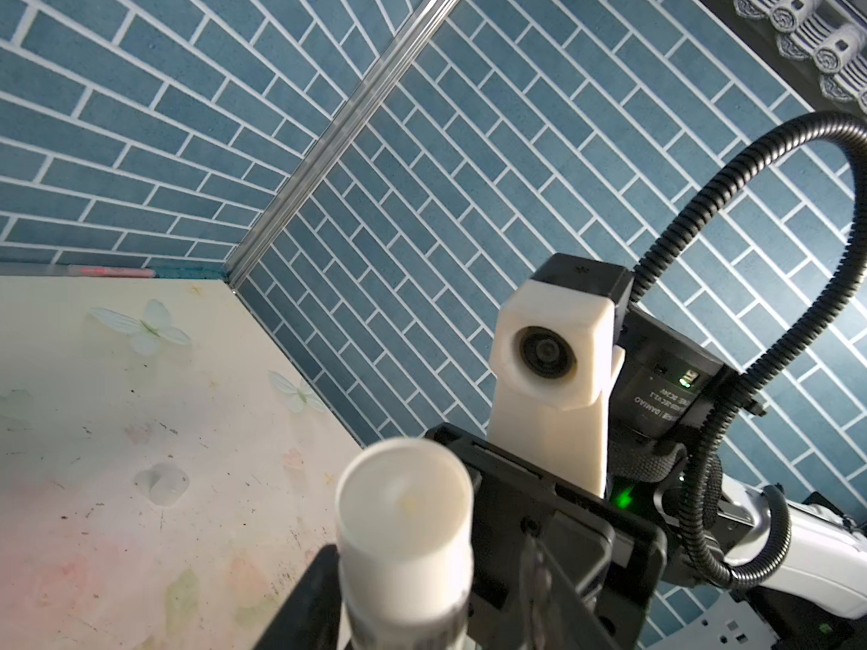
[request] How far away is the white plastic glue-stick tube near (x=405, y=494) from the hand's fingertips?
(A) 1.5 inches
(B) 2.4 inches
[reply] (A) 1.5 inches
